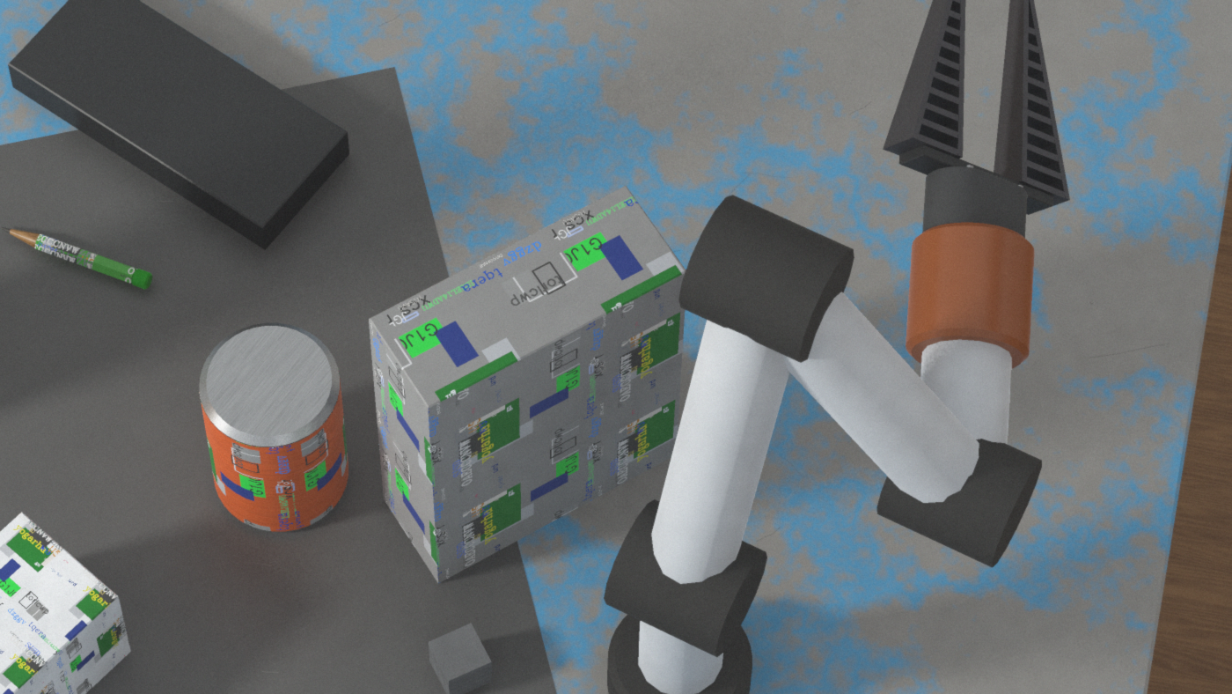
In camera coordinates, the can at pixel column 275, row 426 has a depth of 2.07 m.
The direct distance between the pencil at pixel column 84, row 258 and the block at pixel column 460, row 660 works out to 0.33 m.
Relative to the camera, point column 5, row 407 sits at a depth of 2.20 m.
The depth of the box at pixel column 529, row 382 is 2.01 m.
